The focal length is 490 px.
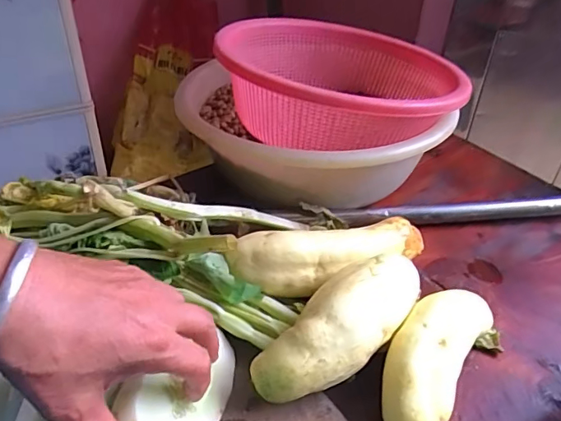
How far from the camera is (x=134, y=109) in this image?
1342 millimetres

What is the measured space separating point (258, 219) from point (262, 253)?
74 millimetres

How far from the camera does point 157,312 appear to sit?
27.3 centimetres

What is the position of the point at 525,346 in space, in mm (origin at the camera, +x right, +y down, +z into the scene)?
(210, 117, 417)

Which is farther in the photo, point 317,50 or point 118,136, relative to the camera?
point 118,136

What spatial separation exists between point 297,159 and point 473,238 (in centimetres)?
22.3

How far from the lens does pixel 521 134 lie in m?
0.887

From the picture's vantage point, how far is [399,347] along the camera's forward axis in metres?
0.352

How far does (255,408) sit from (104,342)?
0.484ft

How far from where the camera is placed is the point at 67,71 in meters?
1.347

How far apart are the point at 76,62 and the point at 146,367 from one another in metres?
1.274

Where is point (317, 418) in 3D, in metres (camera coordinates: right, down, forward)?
(0.026, 0.148, 0.347)

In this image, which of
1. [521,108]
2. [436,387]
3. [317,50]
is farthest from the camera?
[521,108]

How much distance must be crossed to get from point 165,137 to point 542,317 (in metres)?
1.091

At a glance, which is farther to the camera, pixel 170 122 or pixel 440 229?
pixel 170 122

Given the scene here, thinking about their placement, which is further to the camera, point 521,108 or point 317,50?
point 521,108

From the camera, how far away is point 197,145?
1.316m

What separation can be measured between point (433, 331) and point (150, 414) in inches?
8.16

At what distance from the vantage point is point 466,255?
1.674 ft

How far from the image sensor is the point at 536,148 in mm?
889

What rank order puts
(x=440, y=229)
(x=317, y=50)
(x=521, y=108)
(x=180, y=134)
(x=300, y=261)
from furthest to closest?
1. (x=180, y=134)
2. (x=521, y=108)
3. (x=317, y=50)
4. (x=440, y=229)
5. (x=300, y=261)

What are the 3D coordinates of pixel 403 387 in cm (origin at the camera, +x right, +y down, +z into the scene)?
(8.4, 12.1, 33.3)

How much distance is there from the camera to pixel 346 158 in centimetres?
46.1
